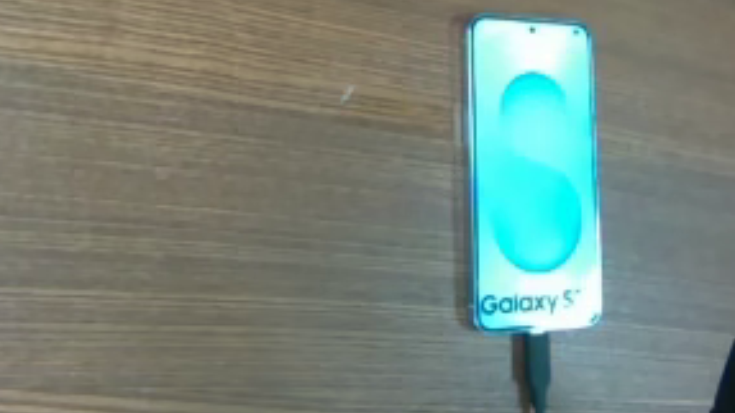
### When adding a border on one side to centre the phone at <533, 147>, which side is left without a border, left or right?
left

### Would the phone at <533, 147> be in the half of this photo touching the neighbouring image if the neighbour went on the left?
no

